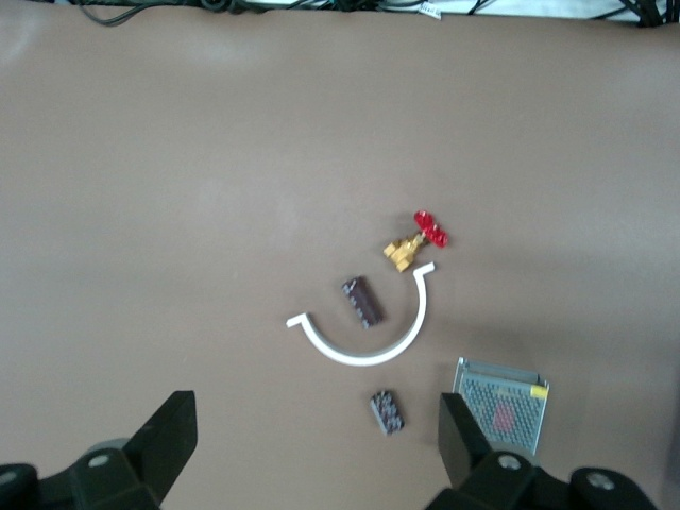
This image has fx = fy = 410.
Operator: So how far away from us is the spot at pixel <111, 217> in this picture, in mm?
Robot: approx. 575mm
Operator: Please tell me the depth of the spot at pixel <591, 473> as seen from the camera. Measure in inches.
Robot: approx. 3.9in
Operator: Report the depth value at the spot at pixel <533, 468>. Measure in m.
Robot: approx. 0.103m
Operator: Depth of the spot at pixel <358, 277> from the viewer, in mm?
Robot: approx. 517mm
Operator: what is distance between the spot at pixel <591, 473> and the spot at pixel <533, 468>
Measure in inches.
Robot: approx. 0.5in
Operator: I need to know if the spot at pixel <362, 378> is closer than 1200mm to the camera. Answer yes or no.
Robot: yes
